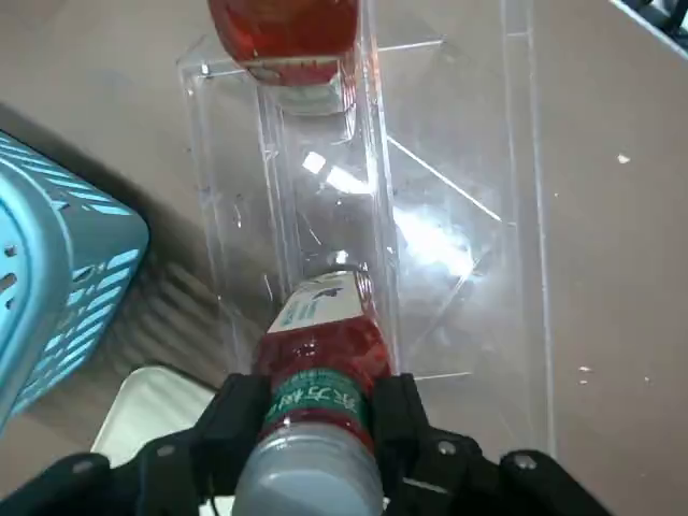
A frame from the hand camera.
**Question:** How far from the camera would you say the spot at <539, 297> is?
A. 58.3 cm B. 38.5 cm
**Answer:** B. 38.5 cm

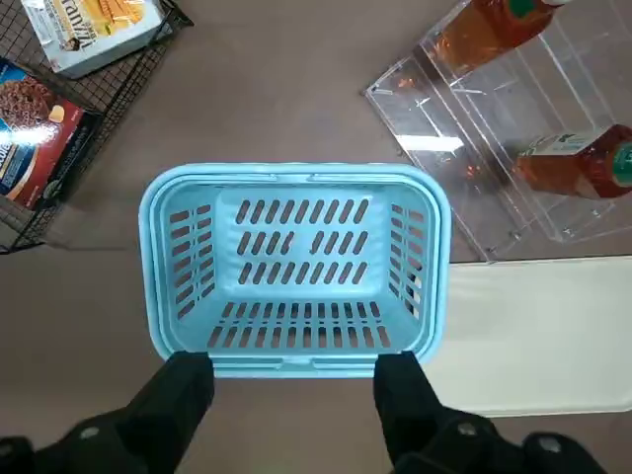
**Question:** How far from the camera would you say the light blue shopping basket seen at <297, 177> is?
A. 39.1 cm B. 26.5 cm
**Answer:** A. 39.1 cm

